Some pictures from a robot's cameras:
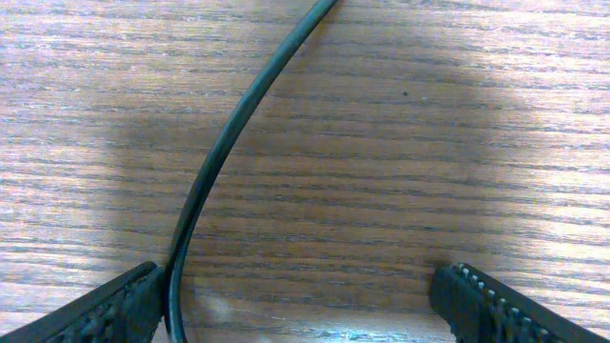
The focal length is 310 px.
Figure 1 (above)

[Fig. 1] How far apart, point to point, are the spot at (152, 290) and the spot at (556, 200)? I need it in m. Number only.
0.130
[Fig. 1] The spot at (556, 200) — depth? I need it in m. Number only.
0.098
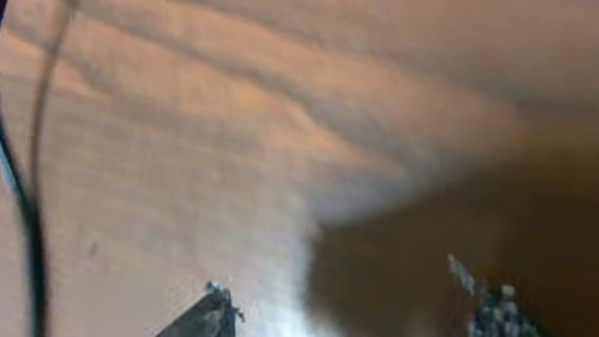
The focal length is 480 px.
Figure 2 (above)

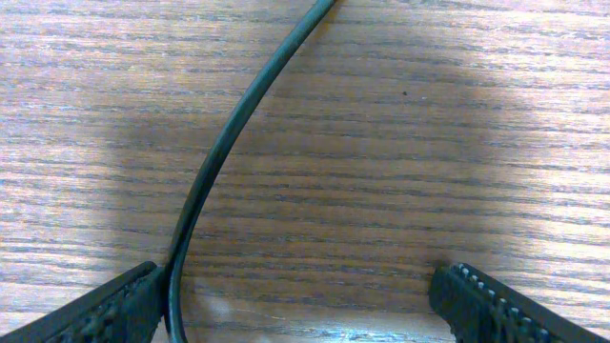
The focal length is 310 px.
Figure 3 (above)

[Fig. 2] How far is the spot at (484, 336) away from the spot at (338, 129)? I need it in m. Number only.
0.054
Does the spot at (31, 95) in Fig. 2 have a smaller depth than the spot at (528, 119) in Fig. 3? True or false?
False.
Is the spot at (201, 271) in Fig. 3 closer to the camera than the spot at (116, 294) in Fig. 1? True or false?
False.
